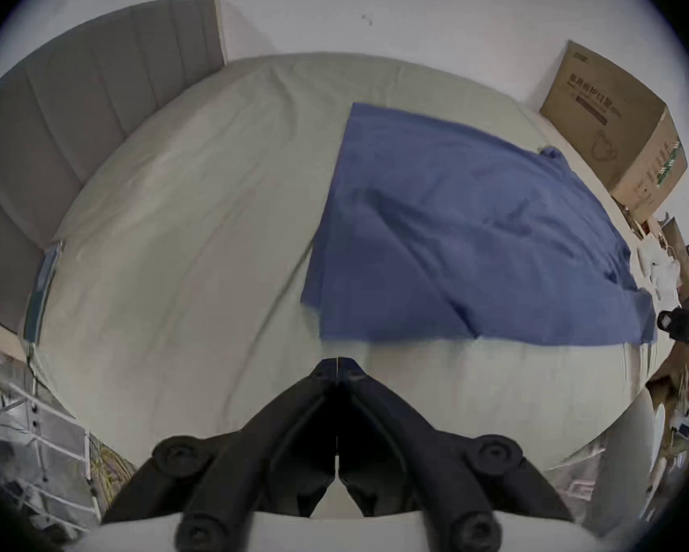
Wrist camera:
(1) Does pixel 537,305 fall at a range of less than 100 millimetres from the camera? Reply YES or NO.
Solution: NO
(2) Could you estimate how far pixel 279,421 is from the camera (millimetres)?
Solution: 62 millimetres
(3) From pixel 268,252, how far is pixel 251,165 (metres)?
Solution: 0.131 metres
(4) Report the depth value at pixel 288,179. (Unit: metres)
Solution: 0.229 metres
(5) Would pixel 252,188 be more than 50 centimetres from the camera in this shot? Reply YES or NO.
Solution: NO
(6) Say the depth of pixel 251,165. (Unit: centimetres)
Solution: 23.8 centimetres
